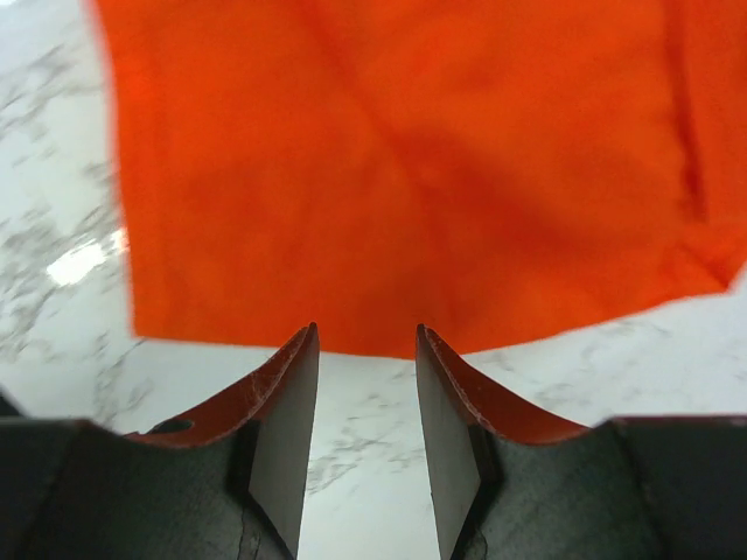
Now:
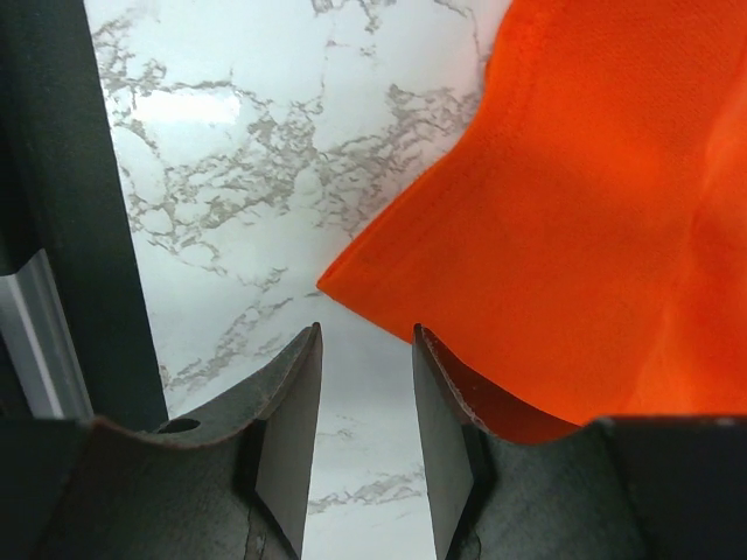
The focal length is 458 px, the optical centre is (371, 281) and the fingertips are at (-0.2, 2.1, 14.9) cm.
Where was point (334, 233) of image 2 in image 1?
[121, 290]
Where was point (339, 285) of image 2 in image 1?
[152, 325]
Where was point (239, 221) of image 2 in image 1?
[45, 315]
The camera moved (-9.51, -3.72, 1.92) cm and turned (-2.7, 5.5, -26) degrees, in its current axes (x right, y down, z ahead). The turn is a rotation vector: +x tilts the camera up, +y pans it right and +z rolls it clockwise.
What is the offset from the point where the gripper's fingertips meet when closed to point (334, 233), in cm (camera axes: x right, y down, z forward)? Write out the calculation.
Same point in image 1: (121, 290)
Lens distortion: small
With the camera's turn undone = (121, 290) rotated by (2.7, -5.5, 26) degrees = (89, 141)
Parallax in x = 89 - 334 = -245 px
Pixels from centre = 89 - 371 = -282 px
Depth = (focal length * move right - pixels from centre * move ahead) / parallax = (458 * (-9.51) - (-282) * 1.92) / (-245) = (-4355.58 - (-541.44)) / (-245) = -3814.14 / (-245) = 15.6 cm
Right of the camera = (x - centre x) * depth / focal length = (334 - 371) * 15.6 / 458 = -1.3 cm
Down from the camera = (y - centre y) * depth / focal length = (233 - 281) * 15.6 / 458 = -1.6 cm
Offset = (right, down, depth) - fingertips = (-1.3, -1.6, 15.6) - (-0.2, 2.1, 14.9) = (-1.1, -3.7, 0.7) cm
Would closing now pinch that exact spot? no
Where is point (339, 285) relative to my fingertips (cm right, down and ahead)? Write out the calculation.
Same point in image 1: (152, 325)
Lens distortion: small
With the camera's turn undone = (152, 325) rotated by (2.7, -5.5, 26) degrees = (104, 190)
Parallax in x = 104 - 339 = -235 px
Pixels from centre = 104 - 371 = -267 px
Depth = (focal length * move right - pixels from centre * move ahead) / parallax = (458 * (-9.51) - (-267) * 1.92) / (-235) = (-4355.58 - (-512.64)) / (-235) = -3842.94 / (-235) = 16.4 cm
Right of the camera = (x - centre x) * depth / focal length = (339 - 371) * 16.4 / 458 = -1.1 cm
Down from the camera = (y - centre y) * depth / focal length = (285 - 281) * 16.4 / 458 = 0.1 cm
Offset = (right, down, depth) - fingertips = (-1.1, 0.1, 16.4) - (-0.2, 2.1, 14.9) = (-0.9, -2.0, 1.5) cm
Would closing now pinch that exact spot? no
